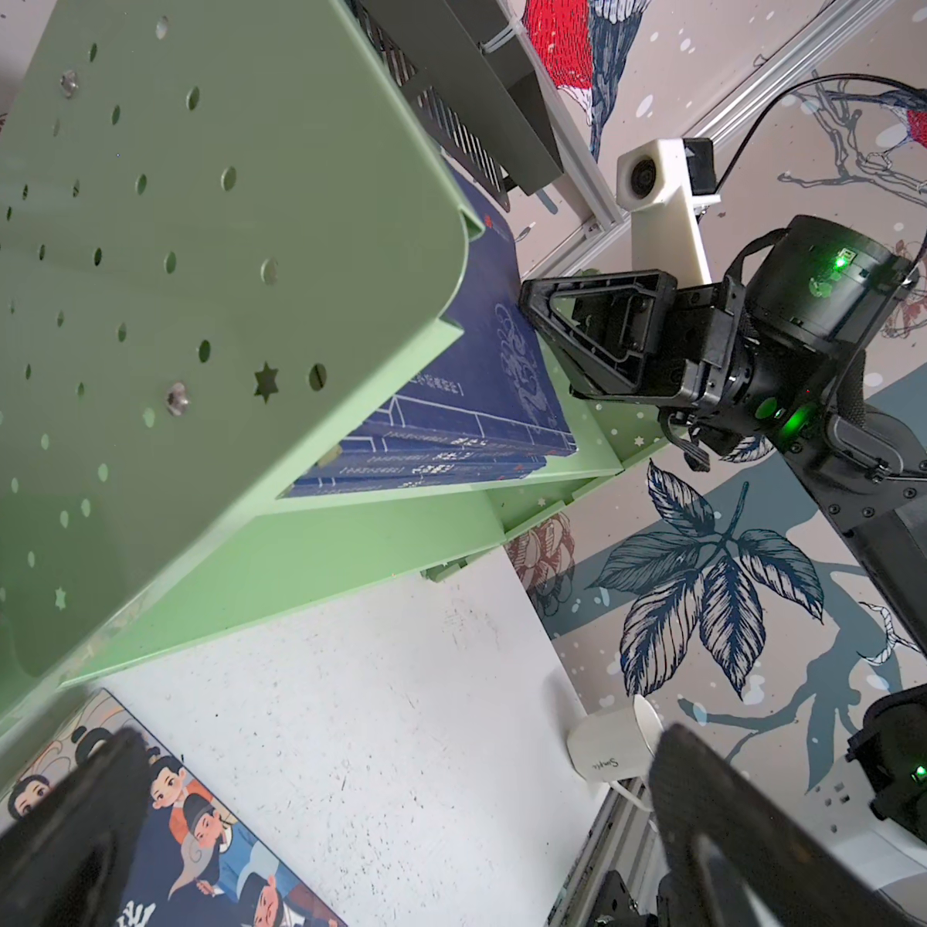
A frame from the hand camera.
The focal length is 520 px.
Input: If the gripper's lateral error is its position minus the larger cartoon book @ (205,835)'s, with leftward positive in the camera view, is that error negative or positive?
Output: negative
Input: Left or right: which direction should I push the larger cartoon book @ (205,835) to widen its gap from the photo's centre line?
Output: left
